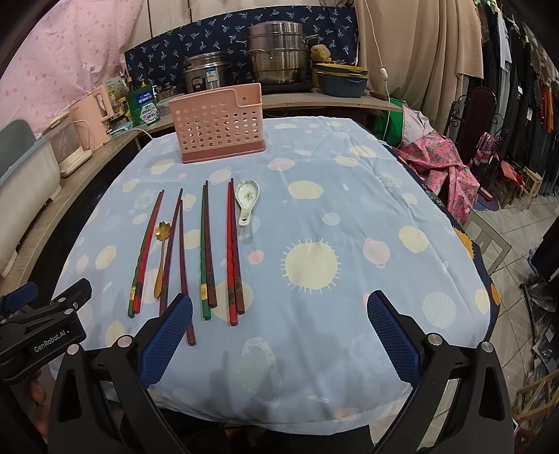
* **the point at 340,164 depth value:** 15in
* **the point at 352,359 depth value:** 6in
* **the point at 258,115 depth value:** 15in
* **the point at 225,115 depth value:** 14in
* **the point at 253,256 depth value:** 10in
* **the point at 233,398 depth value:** 6in
